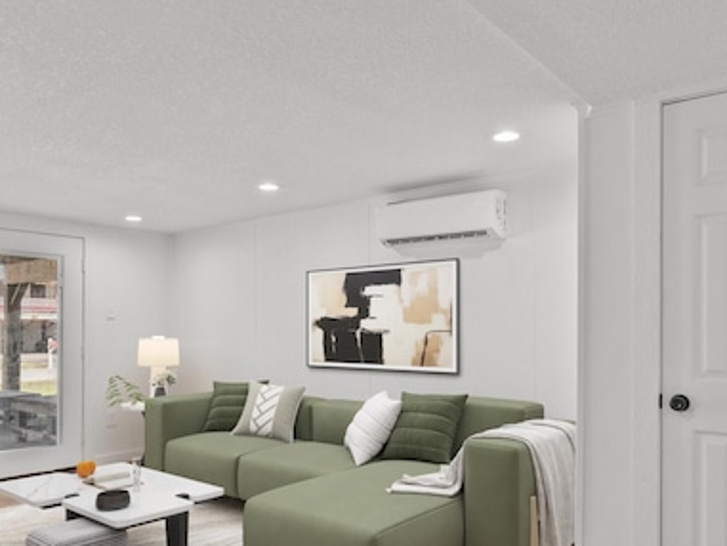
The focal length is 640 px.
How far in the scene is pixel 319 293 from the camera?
16.8 ft

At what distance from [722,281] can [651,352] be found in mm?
358

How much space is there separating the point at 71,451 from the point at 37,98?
389cm

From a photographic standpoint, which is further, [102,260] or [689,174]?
[102,260]

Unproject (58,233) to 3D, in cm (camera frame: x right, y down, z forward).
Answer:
(-271, -34, 560)

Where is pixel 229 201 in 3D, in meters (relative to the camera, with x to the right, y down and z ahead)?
(-1.04, -0.54, 4.96)

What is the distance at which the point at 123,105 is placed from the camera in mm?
2879

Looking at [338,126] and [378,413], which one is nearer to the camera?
[338,126]

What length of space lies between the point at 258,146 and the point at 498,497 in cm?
219

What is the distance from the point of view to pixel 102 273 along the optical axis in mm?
5938

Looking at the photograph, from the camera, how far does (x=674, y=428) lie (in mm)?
2478

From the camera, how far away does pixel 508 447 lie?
2.92m

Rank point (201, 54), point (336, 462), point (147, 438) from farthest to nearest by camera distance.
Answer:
point (147, 438), point (336, 462), point (201, 54)

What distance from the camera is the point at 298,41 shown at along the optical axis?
2275 millimetres

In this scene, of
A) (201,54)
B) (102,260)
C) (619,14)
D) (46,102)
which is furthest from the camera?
(102,260)

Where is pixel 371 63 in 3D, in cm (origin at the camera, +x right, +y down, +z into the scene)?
(2, -77, 247)

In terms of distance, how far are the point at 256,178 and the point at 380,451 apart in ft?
6.36

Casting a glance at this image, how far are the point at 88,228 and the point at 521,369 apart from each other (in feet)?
13.5

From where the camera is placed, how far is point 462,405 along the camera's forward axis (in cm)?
388

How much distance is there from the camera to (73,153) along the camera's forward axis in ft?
11.8

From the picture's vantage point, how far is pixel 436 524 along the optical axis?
282cm

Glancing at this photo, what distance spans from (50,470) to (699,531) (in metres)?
5.07

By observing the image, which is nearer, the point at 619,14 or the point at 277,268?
the point at 619,14
